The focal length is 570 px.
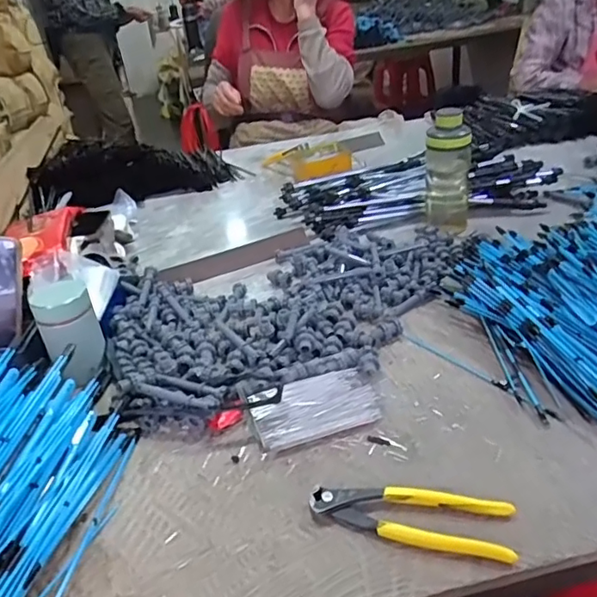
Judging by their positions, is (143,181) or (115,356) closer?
(115,356)

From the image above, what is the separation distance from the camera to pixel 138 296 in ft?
2.599

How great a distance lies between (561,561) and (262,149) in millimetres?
1114

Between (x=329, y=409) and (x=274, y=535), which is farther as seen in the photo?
(x=329, y=409)

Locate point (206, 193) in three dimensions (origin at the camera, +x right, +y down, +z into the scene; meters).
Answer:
(-0.186, -0.213, 1.158)

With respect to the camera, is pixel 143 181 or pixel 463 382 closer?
pixel 463 382

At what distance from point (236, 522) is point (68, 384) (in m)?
0.216

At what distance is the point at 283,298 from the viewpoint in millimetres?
771

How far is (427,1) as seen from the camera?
8.191 feet

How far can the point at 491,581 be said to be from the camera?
0.430m

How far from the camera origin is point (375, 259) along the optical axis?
0.821 meters

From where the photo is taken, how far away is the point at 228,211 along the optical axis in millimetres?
1085

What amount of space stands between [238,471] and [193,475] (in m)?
0.045

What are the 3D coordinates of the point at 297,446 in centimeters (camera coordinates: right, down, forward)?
(-0.1, 14.6, 56.2)

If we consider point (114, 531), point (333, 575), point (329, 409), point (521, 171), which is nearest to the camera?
point (333, 575)

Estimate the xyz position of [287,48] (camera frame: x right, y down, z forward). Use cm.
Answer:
(-2.8, -64.1, 145.9)

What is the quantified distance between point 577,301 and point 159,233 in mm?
702

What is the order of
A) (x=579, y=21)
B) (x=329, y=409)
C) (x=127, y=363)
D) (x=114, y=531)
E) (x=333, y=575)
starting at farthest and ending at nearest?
(x=579, y=21), (x=127, y=363), (x=329, y=409), (x=114, y=531), (x=333, y=575)

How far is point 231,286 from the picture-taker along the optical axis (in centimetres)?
81.6

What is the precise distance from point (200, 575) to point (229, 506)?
0.067 m

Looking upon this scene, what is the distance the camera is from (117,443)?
1.902 feet

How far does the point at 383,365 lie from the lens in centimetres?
65.6

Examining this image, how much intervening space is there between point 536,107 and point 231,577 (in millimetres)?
1124
